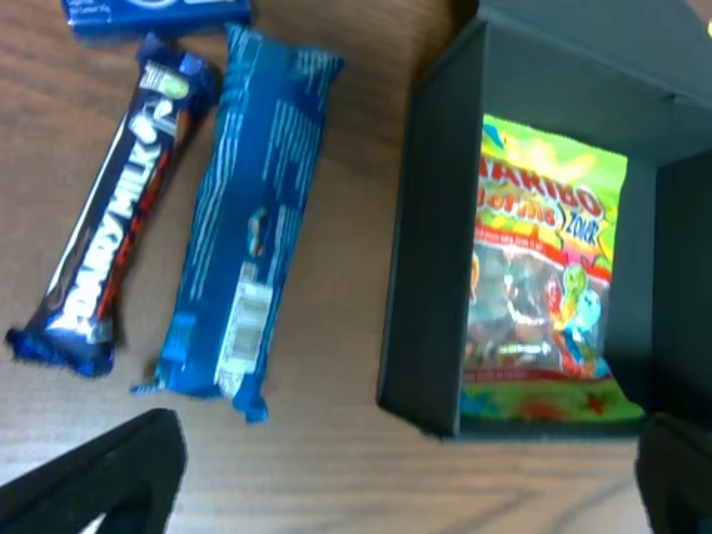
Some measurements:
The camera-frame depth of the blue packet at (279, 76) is 8 inches.
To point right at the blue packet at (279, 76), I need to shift 2 inches to the left and 2 inches up.
